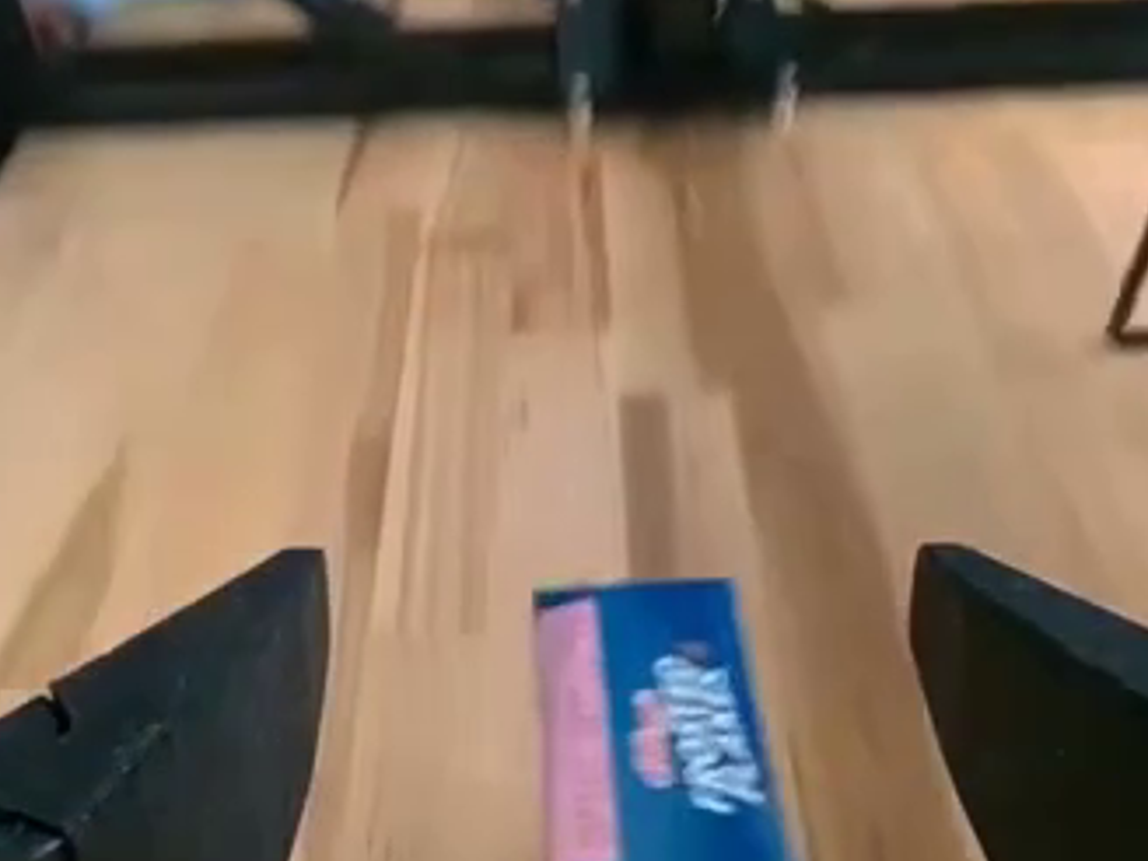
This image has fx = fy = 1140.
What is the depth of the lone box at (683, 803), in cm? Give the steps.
Actual span ≈ 4.0 cm
Edges: (547, 814), (774, 796)
Span in pixels = √((774 − 547)² + (814 − 796)²) = 228 px
Distance = focal length × actual span ÷ span in pixels = 1140 × 4.0 ÷ 228 = 20.0 cm
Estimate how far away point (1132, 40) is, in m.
0.61
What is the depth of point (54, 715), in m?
0.07
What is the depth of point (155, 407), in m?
0.46
